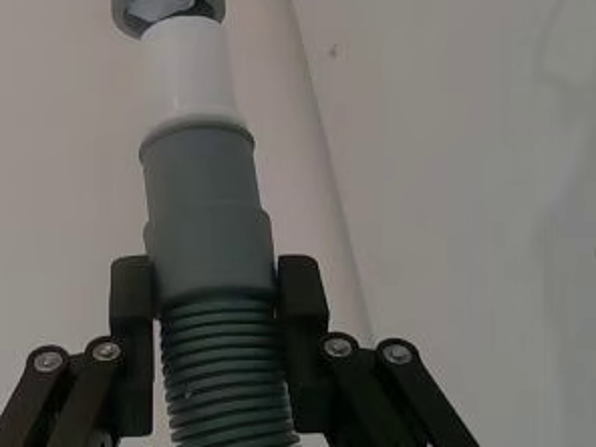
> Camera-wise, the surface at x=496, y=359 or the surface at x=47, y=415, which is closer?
The nearer to the camera, of the surface at x=496, y=359 and the surface at x=47, y=415, is the surface at x=47, y=415.
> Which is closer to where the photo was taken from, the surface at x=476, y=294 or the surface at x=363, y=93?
Checking the surface at x=476, y=294 against the surface at x=363, y=93, the one with less depth is the surface at x=476, y=294.
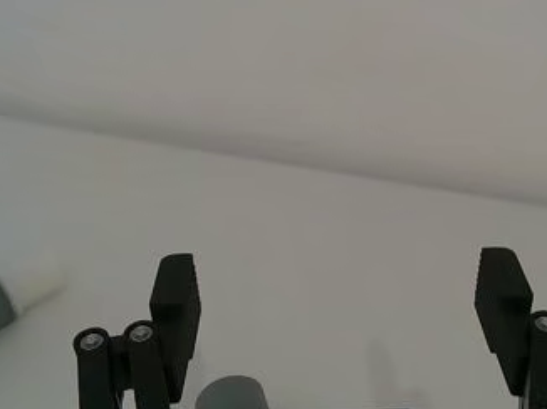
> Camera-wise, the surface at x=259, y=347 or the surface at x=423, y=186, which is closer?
The nearer to the camera, of the surface at x=259, y=347 and the surface at x=423, y=186, is the surface at x=259, y=347.
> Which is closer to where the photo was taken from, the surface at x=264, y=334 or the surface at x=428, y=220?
Checking the surface at x=264, y=334 against the surface at x=428, y=220, the one with less depth is the surface at x=264, y=334.
